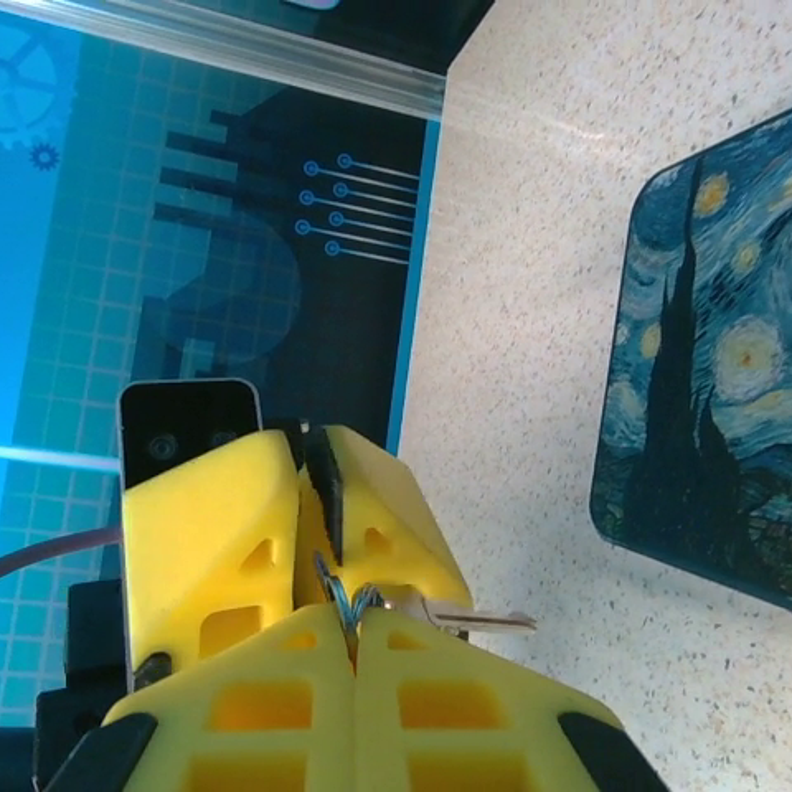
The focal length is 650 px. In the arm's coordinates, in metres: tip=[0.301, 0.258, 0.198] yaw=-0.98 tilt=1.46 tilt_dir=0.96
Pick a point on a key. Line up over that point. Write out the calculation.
Key: pixel (451, 617)
Going straight down, the gripper lands: right of the image
Offset right in the image ≈ -0.015 m
Offset up in the image ≈ 0.013 m
Image right, in the arm's axes = (cos(yaw), sin(yaw)) = (cos(-0.98), sin(-0.98)) = (0.557, -0.830)
Image up, in the arm's axes = (-sin(yaw), cos(yaw)) = (0.830, 0.557)
Move = offset right × image right + offset up × image up = -0.015 × (0.557, -0.830) + 0.013 × (0.830, 0.557) = (0.002, 0.020) m
New position = tip + move = (0.301, 0.258) + (0.002, 0.020) = (0.303, 0.278) m
Length of the move = √(0.002² + 0.020²) = 0.02010 m
Lined up before moving (within 0.02 m)? 0.02010 ≥ 0.02, so no
